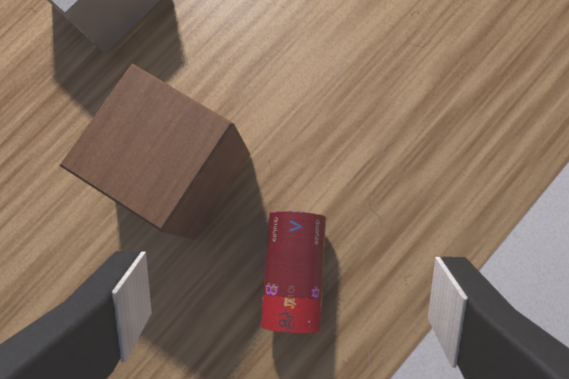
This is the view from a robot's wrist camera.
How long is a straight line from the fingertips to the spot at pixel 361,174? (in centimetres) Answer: about 9.1 centimetres
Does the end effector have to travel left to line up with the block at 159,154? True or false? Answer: true
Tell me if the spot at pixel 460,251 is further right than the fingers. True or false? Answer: true
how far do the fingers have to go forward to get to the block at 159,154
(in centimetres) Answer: about 4.2 centimetres
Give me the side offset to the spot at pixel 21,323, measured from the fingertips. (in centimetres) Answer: left: 12.9 centimetres
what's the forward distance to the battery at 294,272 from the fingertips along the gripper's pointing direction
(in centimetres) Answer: about 4.0 centimetres
